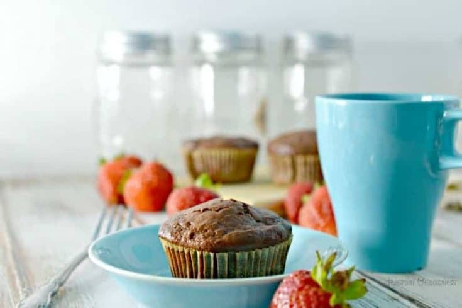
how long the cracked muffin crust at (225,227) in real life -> ~7.9 centimeters.
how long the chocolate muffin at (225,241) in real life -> ~7.8 centimeters.
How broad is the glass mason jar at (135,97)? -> ~8.0 centimeters.
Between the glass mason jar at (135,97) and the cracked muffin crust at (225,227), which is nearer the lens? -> The cracked muffin crust.
